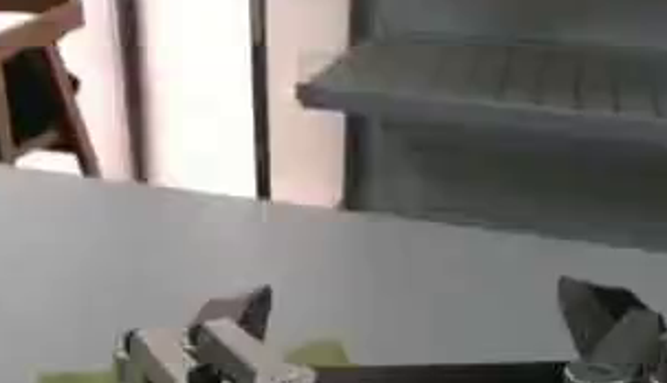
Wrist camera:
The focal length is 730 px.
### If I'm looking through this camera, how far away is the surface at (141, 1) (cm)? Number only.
185

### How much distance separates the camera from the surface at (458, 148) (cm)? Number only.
142

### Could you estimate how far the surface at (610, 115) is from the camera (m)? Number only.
0.97

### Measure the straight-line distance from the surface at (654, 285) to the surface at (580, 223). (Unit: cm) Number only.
99

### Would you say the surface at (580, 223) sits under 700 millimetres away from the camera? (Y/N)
N.

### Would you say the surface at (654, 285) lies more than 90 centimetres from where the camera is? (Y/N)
N.

